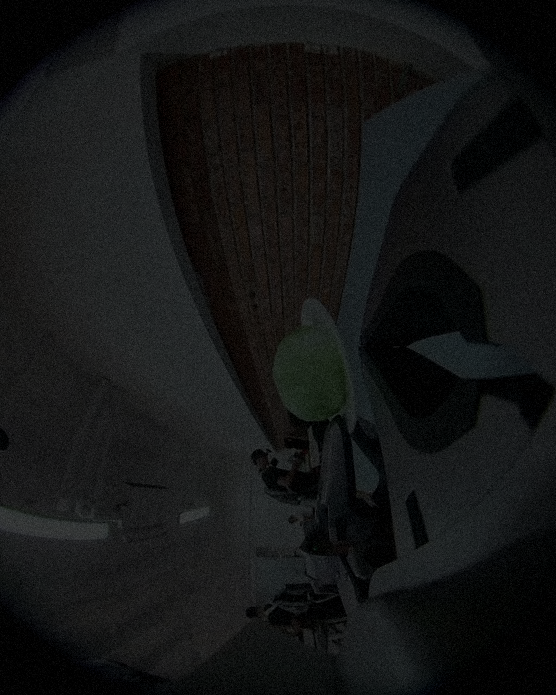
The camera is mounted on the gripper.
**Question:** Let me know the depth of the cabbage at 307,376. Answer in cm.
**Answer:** 13.7

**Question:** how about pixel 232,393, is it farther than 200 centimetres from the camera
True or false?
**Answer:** False.

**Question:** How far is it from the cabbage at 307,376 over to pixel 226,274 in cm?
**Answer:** 68.3

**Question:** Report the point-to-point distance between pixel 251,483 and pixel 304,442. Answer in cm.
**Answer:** 229.4

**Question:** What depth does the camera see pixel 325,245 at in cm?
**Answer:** 58.2

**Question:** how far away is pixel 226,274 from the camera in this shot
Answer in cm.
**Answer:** 67.0

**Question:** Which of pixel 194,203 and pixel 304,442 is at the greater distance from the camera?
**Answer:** pixel 304,442

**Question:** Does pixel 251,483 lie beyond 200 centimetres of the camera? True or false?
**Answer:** True.

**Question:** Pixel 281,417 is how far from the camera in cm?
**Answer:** 201.1

